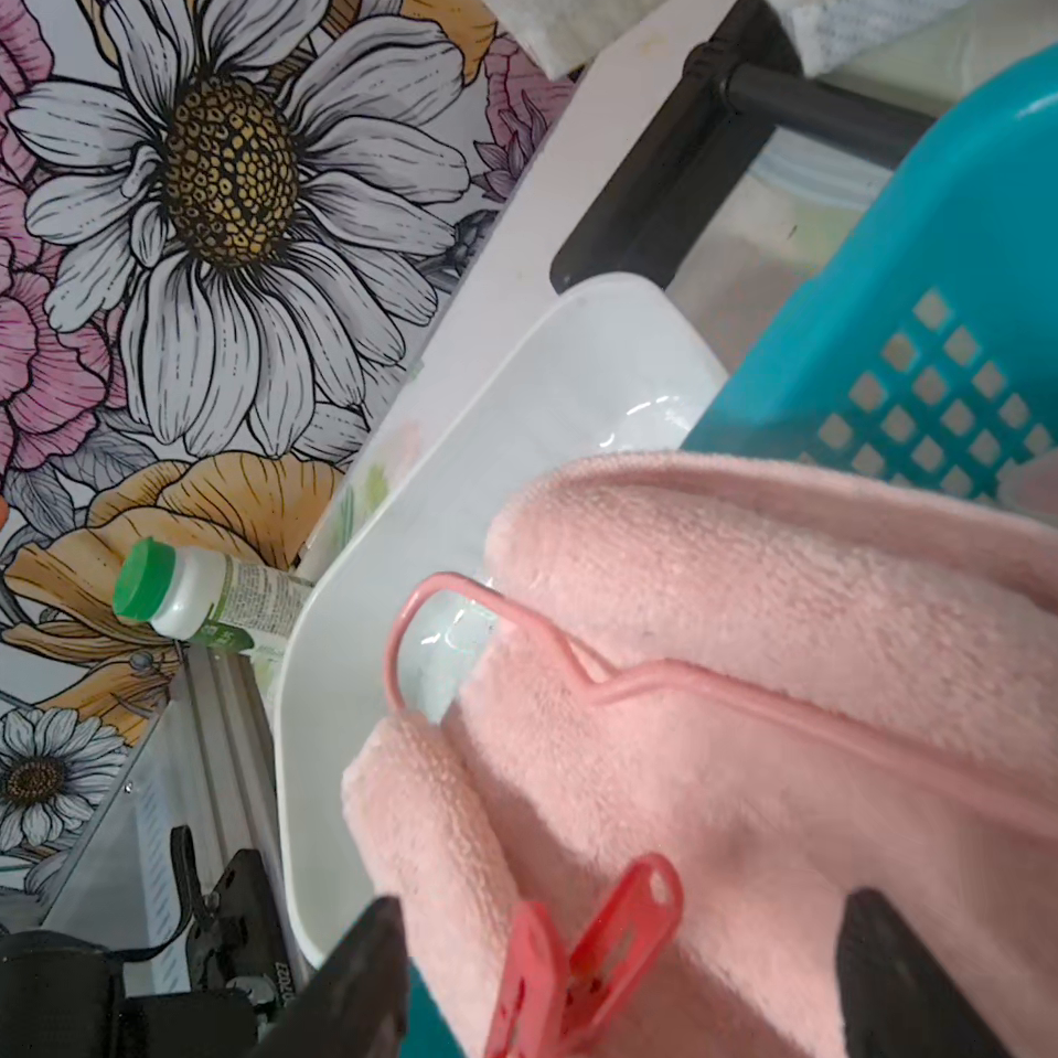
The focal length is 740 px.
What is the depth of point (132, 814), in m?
0.540
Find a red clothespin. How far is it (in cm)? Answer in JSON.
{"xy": [577, 976], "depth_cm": 13.6}
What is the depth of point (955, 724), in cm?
11.5
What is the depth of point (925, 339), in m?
0.166
